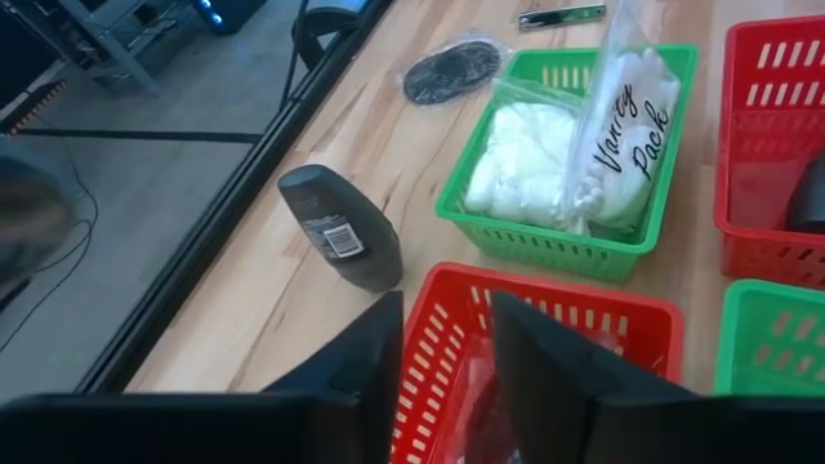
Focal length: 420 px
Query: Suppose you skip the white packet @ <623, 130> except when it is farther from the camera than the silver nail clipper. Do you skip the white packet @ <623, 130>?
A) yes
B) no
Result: A
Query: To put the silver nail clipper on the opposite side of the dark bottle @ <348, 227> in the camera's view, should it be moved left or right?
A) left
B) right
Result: A
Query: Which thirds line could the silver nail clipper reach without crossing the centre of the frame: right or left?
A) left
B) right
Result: B
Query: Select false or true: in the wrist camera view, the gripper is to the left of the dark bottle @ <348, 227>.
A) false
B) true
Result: A
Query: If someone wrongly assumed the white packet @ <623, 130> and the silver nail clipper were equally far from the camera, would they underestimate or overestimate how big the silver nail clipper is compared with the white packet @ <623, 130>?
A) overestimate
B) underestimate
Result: B
